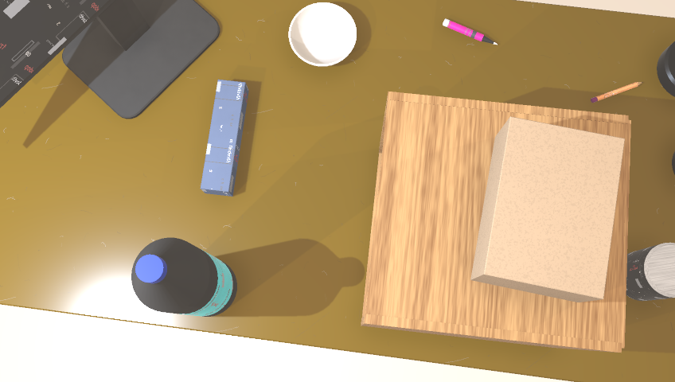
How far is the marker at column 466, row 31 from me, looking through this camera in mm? 1103
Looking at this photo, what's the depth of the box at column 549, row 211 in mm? 711
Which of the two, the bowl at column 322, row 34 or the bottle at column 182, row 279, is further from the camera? bowl
